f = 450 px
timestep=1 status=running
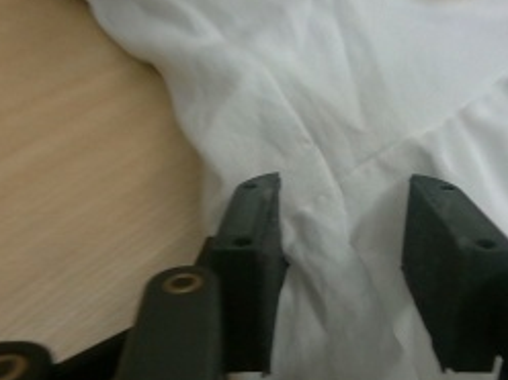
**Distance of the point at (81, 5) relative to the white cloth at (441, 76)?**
Around 156 millimetres

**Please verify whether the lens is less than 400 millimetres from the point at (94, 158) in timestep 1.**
Yes

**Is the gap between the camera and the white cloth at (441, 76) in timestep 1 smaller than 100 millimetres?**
No

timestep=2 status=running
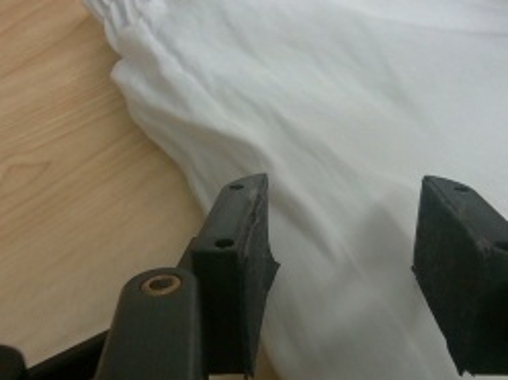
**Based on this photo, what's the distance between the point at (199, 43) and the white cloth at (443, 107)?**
Around 97 millimetres

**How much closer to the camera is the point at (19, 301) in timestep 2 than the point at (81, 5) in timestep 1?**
59 millimetres

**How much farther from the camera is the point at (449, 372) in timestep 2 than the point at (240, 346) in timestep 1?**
20 millimetres

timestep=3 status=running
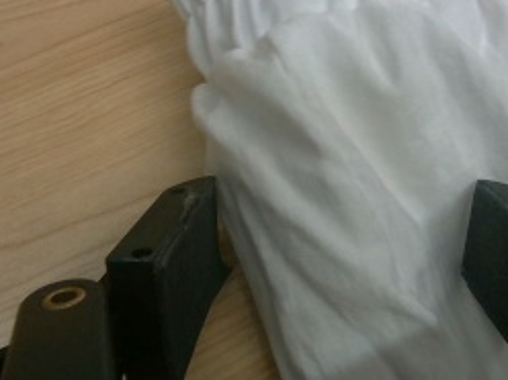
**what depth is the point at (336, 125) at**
Around 97 millimetres

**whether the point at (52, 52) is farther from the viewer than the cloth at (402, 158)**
Yes

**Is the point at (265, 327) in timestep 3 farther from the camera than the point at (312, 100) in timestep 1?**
No

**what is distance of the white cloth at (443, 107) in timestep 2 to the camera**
Around 163 millimetres

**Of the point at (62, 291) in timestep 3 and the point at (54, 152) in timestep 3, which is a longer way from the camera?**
The point at (54, 152) in timestep 3

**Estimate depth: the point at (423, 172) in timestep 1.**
Around 137 millimetres

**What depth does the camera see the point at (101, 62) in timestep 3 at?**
Around 134 millimetres

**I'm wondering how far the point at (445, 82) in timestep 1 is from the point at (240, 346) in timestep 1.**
Around 130 millimetres

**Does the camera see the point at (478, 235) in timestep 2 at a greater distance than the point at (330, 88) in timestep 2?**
No

